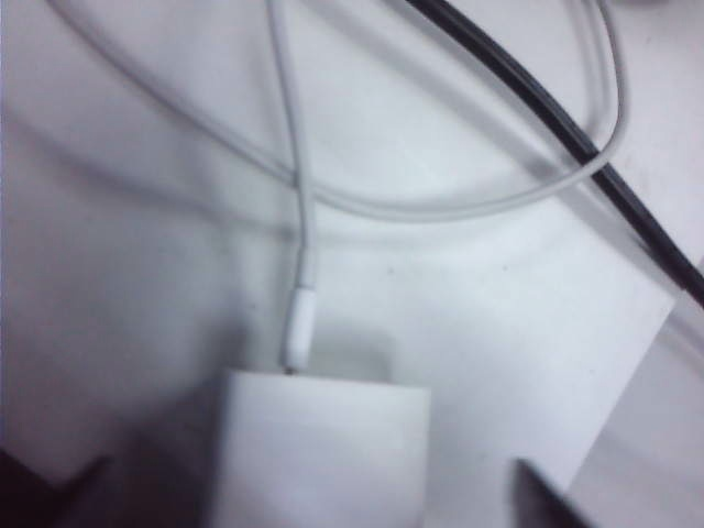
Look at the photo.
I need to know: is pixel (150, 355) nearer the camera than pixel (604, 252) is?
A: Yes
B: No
A
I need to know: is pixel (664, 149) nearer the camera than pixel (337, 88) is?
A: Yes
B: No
B
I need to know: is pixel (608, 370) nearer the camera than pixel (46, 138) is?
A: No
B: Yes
A
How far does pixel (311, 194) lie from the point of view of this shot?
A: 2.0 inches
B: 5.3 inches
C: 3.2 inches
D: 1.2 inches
B
